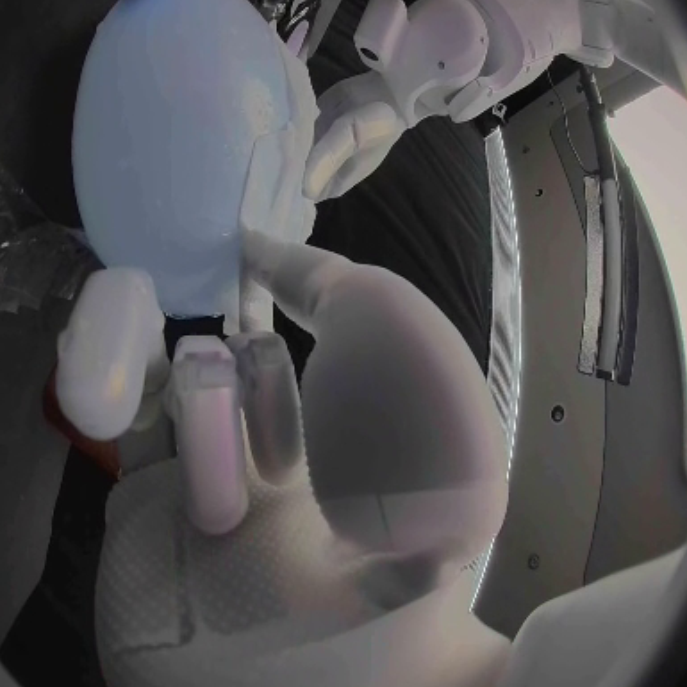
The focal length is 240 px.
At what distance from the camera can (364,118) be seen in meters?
0.166

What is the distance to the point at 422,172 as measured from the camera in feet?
4.047

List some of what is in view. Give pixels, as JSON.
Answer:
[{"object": "balloon", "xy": [175, 136]}]

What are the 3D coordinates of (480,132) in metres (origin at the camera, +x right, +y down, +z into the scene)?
(1.617, -1.793, 2.074)

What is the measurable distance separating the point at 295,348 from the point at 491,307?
156.2 centimetres

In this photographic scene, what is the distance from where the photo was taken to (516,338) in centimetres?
143.0

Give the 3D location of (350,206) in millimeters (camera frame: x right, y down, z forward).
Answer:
(38, -440, 913)

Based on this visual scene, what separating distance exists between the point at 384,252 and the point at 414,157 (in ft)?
2.039

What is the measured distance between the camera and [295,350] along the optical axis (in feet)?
2.327

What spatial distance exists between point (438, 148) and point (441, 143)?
0.108 m

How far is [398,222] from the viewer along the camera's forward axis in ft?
3.516

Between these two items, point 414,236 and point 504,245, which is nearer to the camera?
point 414,236

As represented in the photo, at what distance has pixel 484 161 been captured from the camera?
195.2cm

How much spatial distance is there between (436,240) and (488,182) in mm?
1344

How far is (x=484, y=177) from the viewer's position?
1.875 meters

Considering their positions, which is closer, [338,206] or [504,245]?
[338,206]

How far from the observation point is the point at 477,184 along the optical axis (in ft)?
5.674
